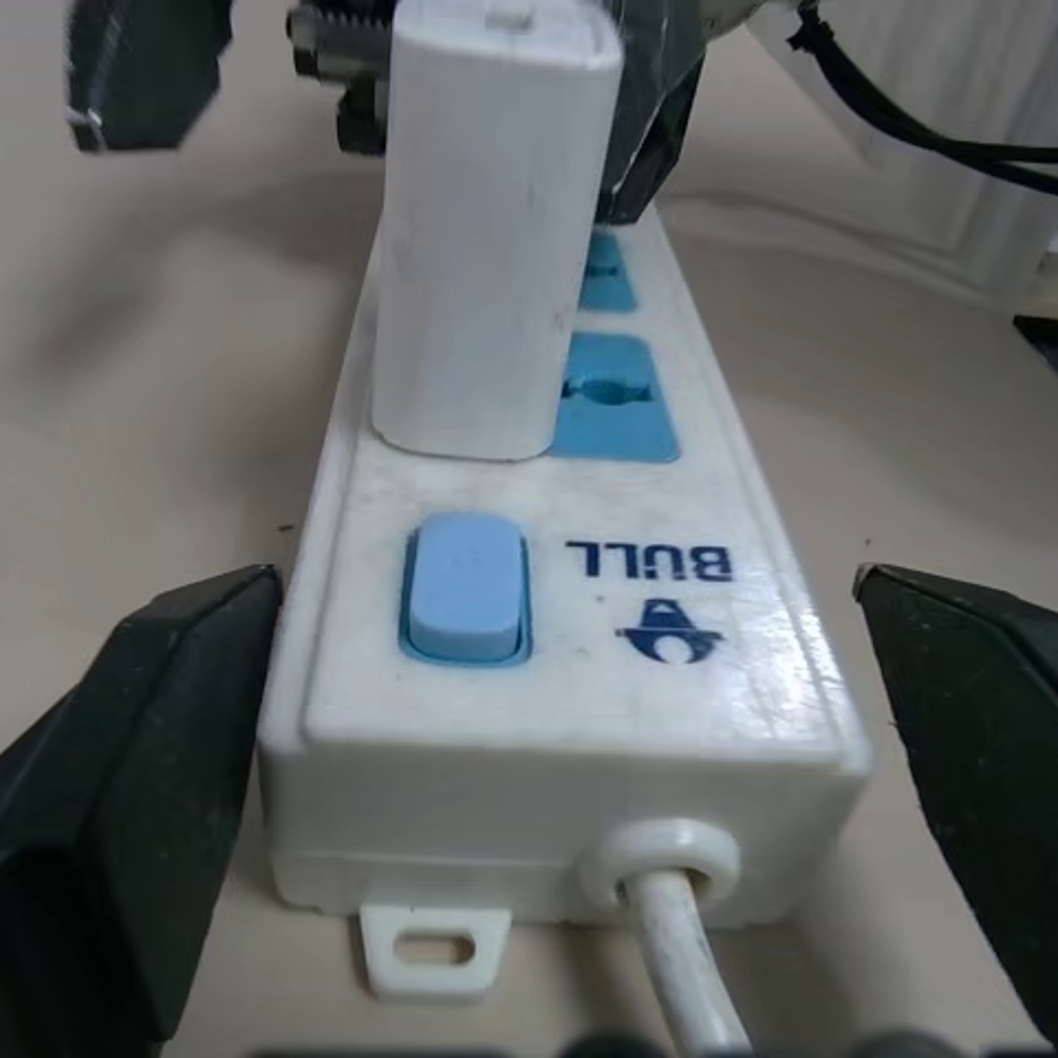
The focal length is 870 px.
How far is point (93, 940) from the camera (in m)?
0.062
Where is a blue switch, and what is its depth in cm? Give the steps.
Pixel: (468, 560)
Edges: (404, 588), (525, 588)
Span in pixels = 525 - 404 = 121 px
Actual span: about 1.2 cm
Distance = focal length * actual span / span in pixels = 870 * 1.2 / 121 = 8.6 cm
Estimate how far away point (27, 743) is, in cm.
6.4
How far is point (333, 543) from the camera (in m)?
0.099
